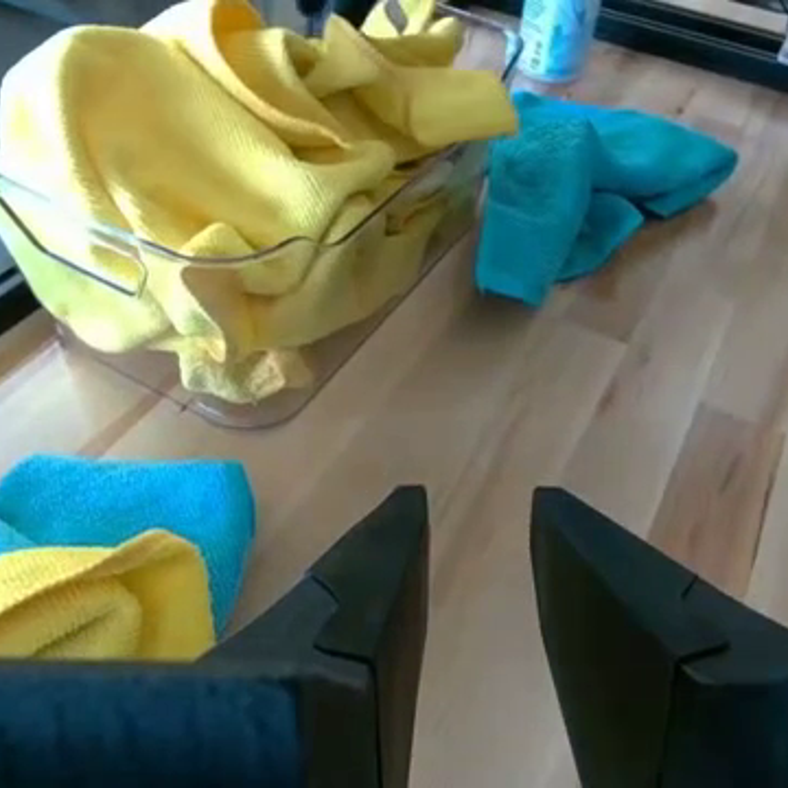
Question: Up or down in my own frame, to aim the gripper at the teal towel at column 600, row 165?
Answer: It's up in the gripper's frame.

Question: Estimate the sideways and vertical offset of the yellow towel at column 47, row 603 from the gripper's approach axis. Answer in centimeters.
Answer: It's 11.9 centimeters left and 6.9 centimeters down.

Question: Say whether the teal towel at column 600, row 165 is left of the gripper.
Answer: no

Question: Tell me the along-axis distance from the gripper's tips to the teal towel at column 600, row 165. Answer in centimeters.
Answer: Roughly 33.6 centimeters ahead of the tips.

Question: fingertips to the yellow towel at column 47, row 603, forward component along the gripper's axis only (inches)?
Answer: Approximately 2.9 inches.

